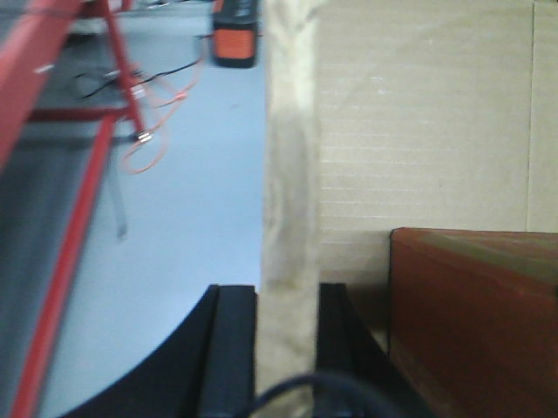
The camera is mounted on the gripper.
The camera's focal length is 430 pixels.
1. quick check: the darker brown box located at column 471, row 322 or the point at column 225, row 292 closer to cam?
the point at column 225, row 292
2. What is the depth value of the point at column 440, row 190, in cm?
26.3 centimeters
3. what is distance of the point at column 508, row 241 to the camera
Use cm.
19.0 centimeters
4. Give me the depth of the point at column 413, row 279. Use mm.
214 millimeters
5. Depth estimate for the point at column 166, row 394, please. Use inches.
2.8 inches
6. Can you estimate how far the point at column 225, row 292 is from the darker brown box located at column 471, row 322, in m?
0.112 meters
